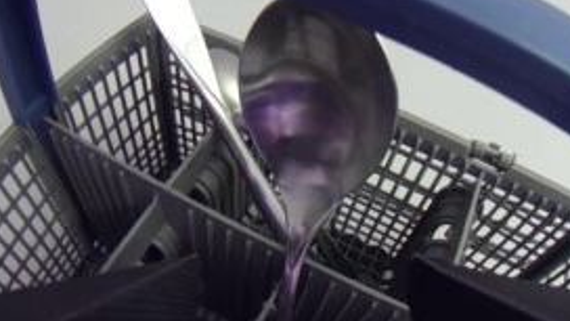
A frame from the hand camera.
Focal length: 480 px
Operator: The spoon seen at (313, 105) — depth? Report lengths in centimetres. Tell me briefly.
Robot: In camera coordinates, the spoon seen at (313, 105) has a depth of 11.8 cm.
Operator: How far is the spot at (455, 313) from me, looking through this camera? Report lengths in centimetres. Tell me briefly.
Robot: From the lens, the spot at (455, 313) is about 8.5 cm away.
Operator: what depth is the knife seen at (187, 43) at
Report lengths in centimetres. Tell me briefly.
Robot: The knife seen at (187, 43) appears at a camera distance of 17.1 cm.
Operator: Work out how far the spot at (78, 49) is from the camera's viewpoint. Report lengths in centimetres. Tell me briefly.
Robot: The spot at (78, 49) is at a depth of 35.3 cm.
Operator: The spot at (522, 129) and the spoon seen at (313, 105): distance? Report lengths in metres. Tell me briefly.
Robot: The 3D distance between the spot at (522, 129) and the spoon seen at (313, 105) comes to 0.295 m.
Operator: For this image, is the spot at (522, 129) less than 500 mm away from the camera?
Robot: yes
